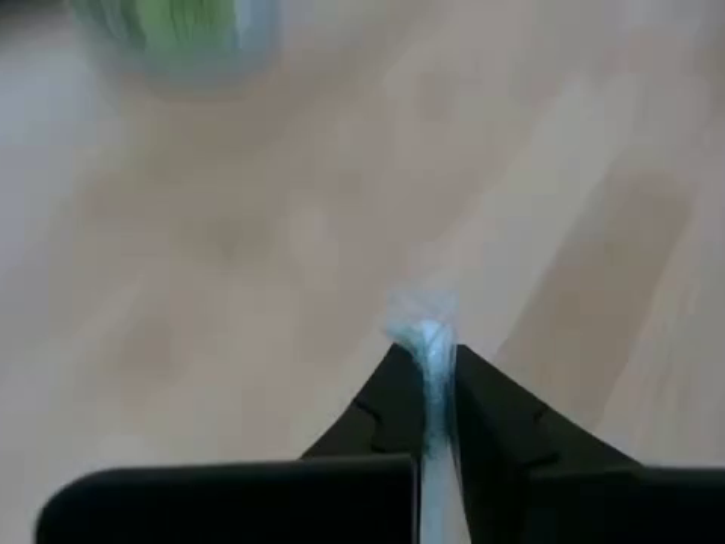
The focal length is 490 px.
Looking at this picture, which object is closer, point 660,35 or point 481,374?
point 481,374

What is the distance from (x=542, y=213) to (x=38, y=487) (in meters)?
0.220

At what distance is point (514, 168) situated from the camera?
23.8cm

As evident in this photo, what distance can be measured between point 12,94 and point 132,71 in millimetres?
51

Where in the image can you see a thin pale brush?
(431, 396)

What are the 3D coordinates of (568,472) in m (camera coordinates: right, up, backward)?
(0.024, -0.023, -0.055)

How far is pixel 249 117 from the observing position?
0.780 ft

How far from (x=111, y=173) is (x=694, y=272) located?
10.48 inches

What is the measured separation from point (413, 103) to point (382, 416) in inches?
8.35

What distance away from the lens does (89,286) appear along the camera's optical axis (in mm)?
190

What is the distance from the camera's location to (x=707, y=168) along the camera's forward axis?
0.829 ft

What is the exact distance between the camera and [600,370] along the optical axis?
0.629ft

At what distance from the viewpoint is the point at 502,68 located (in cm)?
27.3

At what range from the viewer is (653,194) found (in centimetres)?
24.0

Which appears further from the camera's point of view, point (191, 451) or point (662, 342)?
point (662, 342)

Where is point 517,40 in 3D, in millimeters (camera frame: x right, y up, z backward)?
(92, 138, -287)

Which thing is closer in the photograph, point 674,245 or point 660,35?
point 674,245

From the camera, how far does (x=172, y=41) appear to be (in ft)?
0.807
